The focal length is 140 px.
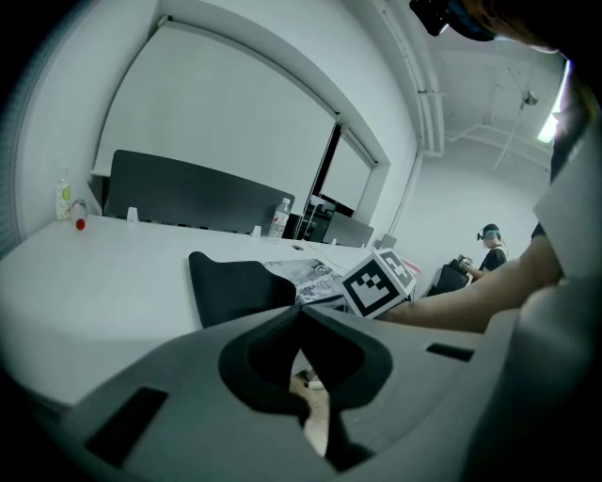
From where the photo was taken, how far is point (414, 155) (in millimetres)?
1946

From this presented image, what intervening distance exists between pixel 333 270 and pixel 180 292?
1.827 feet

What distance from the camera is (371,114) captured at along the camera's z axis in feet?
2.902

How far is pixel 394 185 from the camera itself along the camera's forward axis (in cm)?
167.5

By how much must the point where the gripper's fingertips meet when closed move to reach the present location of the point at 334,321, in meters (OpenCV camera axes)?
(0.013, -0.004, -0.032)

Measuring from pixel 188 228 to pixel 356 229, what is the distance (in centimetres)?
121.9

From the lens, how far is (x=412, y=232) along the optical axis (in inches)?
88.51

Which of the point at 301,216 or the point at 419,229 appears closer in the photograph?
the point at 301,216

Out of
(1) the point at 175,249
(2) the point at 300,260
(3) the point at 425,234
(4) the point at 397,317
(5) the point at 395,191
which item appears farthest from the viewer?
(3) the point at 425,234

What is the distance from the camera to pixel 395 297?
0.140 metres

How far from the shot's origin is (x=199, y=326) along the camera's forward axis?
0.616 ft

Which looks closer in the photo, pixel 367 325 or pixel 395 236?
pixel 367 325

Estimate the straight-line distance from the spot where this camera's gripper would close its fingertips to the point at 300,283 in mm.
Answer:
337

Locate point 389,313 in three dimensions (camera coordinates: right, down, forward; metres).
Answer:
(0.121, 0.101, 0.161)

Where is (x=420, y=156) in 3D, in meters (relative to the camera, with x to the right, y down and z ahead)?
(2.306, -1.581, 2.014)

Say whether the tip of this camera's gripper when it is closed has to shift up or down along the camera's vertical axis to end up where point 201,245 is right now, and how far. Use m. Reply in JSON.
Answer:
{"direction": "up", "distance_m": 0.033}

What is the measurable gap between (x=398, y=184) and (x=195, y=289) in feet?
7.922

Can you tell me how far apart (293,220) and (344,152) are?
2.599ft

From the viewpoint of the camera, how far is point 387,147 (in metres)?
1.206

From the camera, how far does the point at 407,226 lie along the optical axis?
90.98 inches

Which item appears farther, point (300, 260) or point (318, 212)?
point (318, 212)

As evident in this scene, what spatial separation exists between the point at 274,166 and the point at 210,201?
0.440 metres

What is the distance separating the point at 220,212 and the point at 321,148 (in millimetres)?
812

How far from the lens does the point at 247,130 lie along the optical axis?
0.595 meters

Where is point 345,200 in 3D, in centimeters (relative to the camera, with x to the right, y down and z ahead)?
(47.6, -41.2, 143.2)

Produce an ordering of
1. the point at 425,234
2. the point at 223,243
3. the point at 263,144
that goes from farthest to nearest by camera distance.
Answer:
the point at 425,234 > the point at 263,144 > the point at 223,243

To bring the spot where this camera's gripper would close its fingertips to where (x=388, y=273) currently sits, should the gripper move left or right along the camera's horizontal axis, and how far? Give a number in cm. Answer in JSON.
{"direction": "right", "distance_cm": 9.6}
